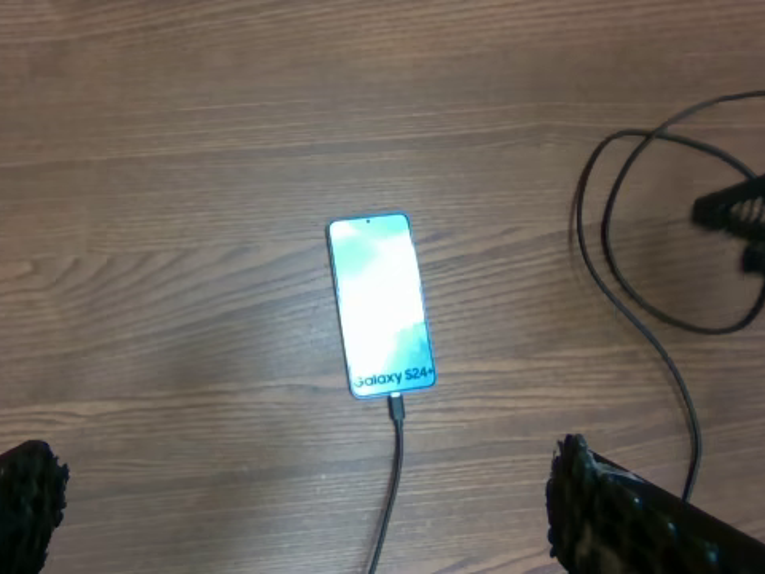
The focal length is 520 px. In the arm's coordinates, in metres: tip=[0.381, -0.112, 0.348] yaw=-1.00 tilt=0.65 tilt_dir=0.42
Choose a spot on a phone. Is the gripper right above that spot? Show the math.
Phone: pixel (376, 273)
Where the gripper would land: (265, 402)
Offset right in the picture ≈ 0.095 m
Offset up in the picture ≈ 0.113 m
Picture right, in the arm's axes = (cos(yaw), sin(yaw)) = (cos(-1.00), sin(-1.00)) = (0.540, -0.841)
Picture up, in the arm's axes = (-sin(yaw), cos(yaw)) = (0.841, 0.540)
Move = offset right × picture right + offset up × picture up = 0.095 × (0.540, -0.841) + 0.113 × (0.841, 0.540) = (0.146, -0.019) m
Goal = tip + move = (0.381, -0.112) + (0.146, -0.019) = (0.527, -0.131) m
Length of the move = √(0.146² + (-0.019)²) = 0.147 m
Lined up (within 0.02 m)? 0.147 ≥ 0.02, so no
